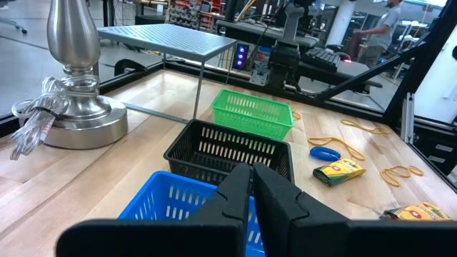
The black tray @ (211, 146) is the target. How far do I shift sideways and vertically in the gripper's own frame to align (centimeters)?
It's 4.0 centimetres left and 9.2 centimetres down.
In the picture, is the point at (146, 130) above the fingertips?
Yes.
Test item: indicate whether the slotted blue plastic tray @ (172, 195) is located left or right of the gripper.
Left, no doubt.
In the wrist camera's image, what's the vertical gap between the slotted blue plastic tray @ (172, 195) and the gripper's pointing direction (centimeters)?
Moving 8.8 centimetres down aligns it.
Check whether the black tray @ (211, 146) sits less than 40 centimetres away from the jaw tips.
Yes.
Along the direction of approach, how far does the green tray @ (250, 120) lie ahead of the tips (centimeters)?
29.7 centimetres in the pointing direction.
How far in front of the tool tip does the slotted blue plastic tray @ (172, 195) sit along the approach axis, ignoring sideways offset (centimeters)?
Roughly 10.4 centimetres ahead of the tips.
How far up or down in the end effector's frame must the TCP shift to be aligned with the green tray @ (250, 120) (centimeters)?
Go 6.8 centimetres down.
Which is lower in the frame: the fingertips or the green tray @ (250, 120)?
In the frame, the fingertips appear lower than the green tray @ (250, 120).
